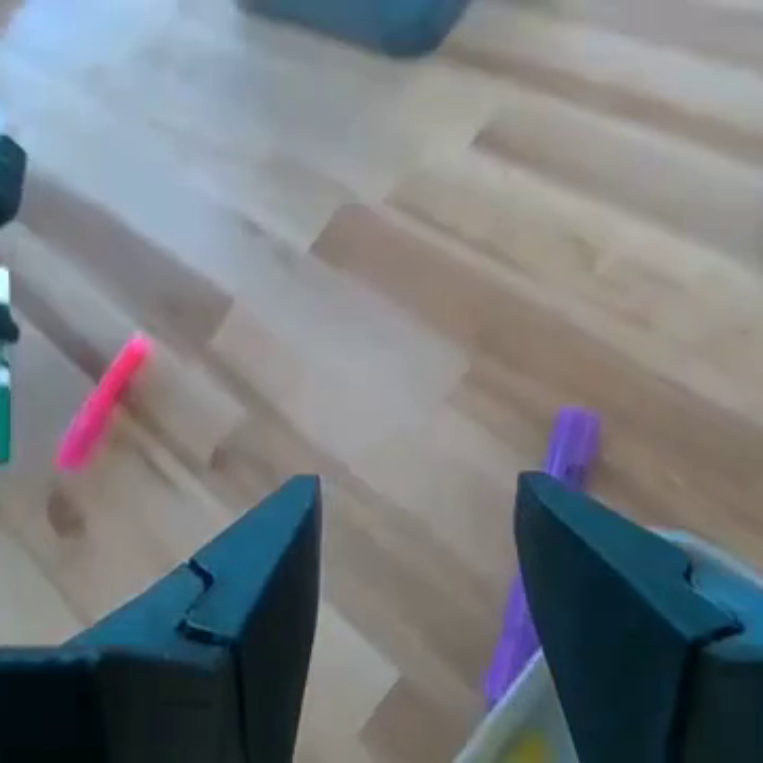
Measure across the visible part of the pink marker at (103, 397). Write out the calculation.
True span ≈ 8.8 cm
Edge pixels: (63, 468), (142, 333)
Span in the image = sqrt((142 - 63)^2 + (468 - 333)^2) = 156 px
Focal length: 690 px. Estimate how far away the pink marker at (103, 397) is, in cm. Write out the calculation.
Depth = focal length * true span / span in the image = 690 * 8.8 / 156 = 38.9 cm
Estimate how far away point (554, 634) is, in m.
0.09
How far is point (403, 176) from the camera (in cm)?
37.1
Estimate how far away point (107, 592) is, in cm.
35.4
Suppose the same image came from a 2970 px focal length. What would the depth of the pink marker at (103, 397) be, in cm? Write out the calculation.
Depth = focal length * true span / span in the image = 2970 * 8.8 / 156 = 167.5 cm
